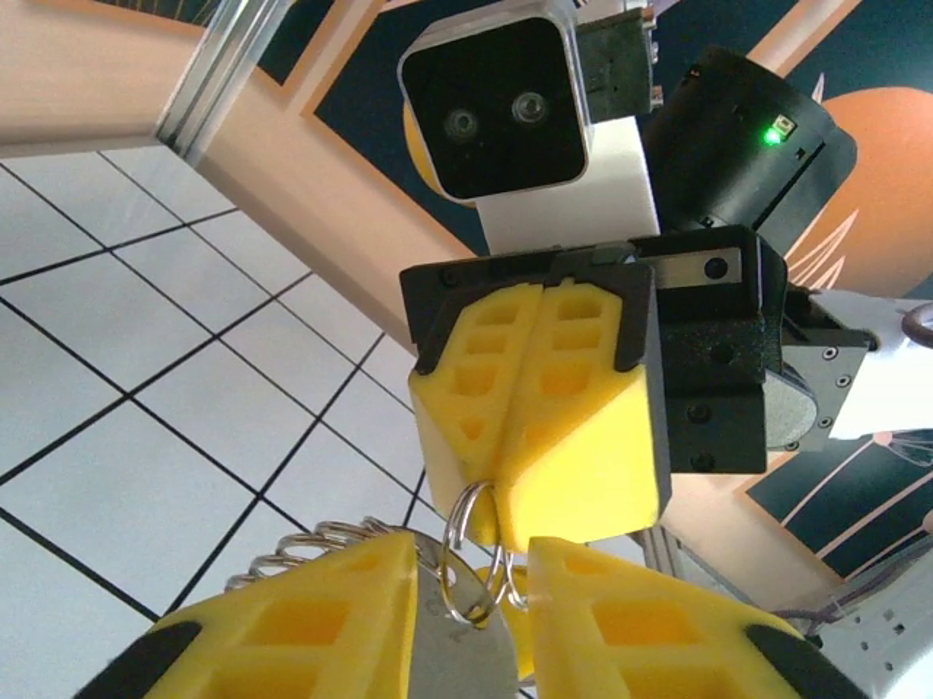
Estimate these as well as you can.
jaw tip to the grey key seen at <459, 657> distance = 2cm.
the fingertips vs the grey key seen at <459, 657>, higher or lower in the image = Higher.
